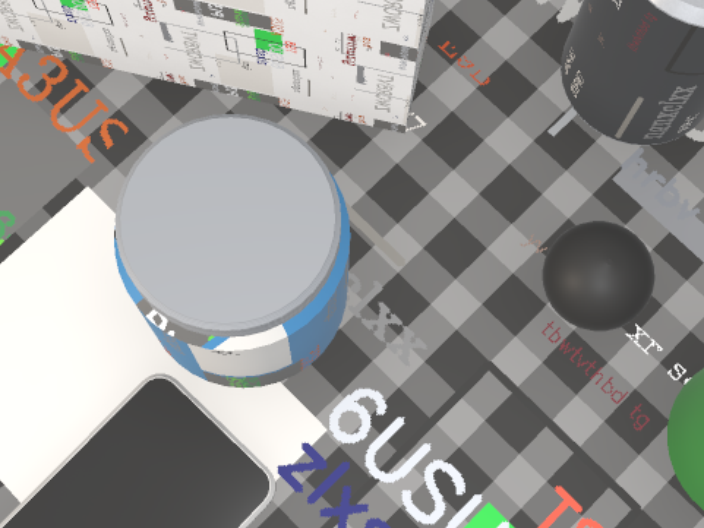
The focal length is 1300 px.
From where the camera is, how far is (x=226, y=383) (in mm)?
504

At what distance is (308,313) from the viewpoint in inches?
17.19

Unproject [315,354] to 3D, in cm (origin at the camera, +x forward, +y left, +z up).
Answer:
(50.3, 1.4, -3.5)

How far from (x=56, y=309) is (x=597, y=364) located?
0.715 feet

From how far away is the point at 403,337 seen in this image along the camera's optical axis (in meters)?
0.522

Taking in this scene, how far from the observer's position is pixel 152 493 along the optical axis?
49.7 centimetres

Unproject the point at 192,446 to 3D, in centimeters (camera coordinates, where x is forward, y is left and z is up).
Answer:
(50.1, 6.1, -7.0)

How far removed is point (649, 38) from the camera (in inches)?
17.79

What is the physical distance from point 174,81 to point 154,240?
14.1 cm

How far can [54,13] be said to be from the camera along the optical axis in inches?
19.87

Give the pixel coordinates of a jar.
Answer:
(234, 249)

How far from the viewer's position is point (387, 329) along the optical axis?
20.57 inches

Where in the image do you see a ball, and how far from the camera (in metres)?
[599,275], 0.486 metres

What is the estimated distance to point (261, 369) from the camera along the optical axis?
47.5cm
